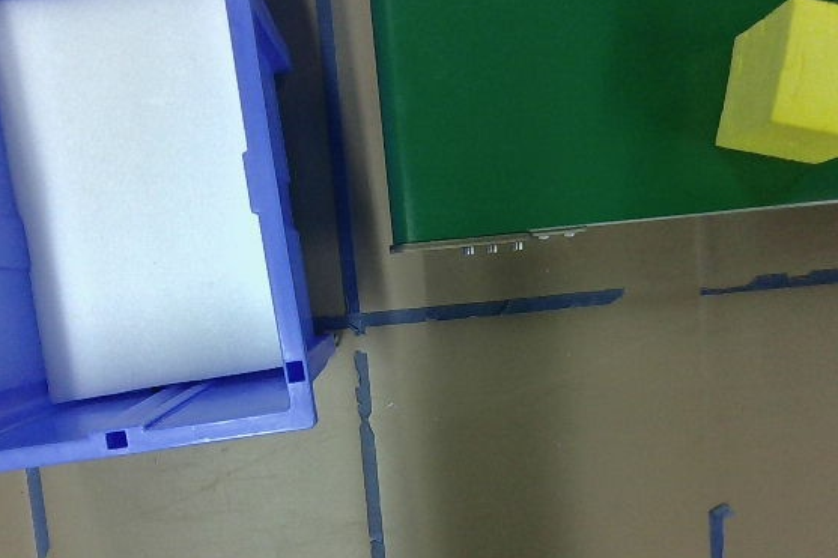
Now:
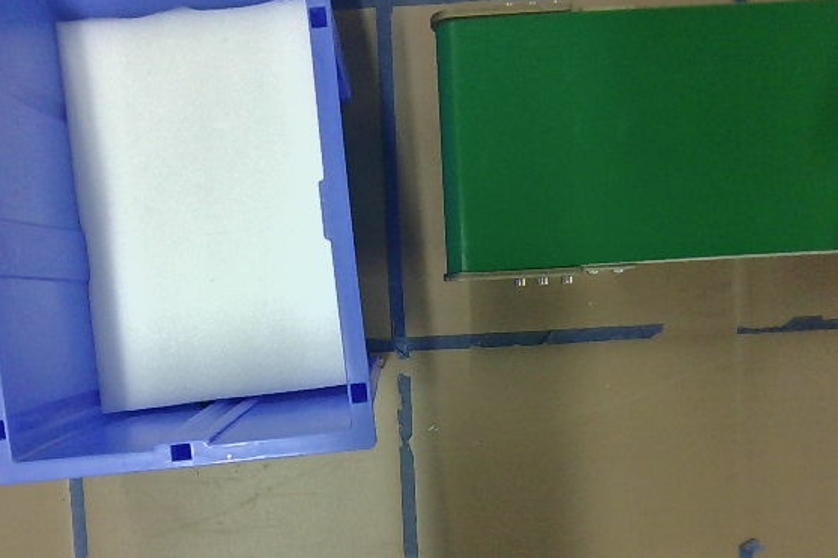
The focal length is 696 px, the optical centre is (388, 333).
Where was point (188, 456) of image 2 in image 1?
[124, 443]
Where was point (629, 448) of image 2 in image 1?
[593, 417]
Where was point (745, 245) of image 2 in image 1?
[698, 203]
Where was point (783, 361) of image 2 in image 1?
[747, 321]
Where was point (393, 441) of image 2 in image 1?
[352, 419]
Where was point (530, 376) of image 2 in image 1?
[489, 348]
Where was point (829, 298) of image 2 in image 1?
[793, 254]
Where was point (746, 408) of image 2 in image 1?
[712, 371]
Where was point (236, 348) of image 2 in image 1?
[183, 331]
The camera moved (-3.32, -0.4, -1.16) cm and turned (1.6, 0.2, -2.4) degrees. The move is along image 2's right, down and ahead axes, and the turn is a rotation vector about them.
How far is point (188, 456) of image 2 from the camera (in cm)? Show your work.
Match in image 1: (124, 443)
Lens distortion: small
With the camera's turn undone = (124, 443) rotated by (-1.6, -0.2, 2.4) degrees = (115, 452)
Shift in x = 115 - 188 = -73 px
Pixels from centre = 115 - 388 = -273 px
Depth = (focal length · move right - pixels from centre · move ahead) / shift = (696 · (-3.32) - (-273) · (-1.16)) / (-73) = (-2310.72 - 316.68) / (-73) = -2627.4 / (-73) = 36.0 cm
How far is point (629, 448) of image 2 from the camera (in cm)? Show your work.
Match in image 1: (593, 417)
Lens distortion: small
With the camera's turn undone = (593, 417) rotated by (-1.6, -0.2, 2.4) degrees = (587, 445)
Shift in x = 587 - 629 = -42 px
Pixels from centre = 587 - 388 = 199 px
Depth = (focal length · move right - pixels from centre · move ahead) / shift = (696 · (-3.32) - 199 · (-1.16)) / (-42) = (-2310.72 - (-230.84)) / (-42) = -2079.88 / (-42) = 49.5 cm
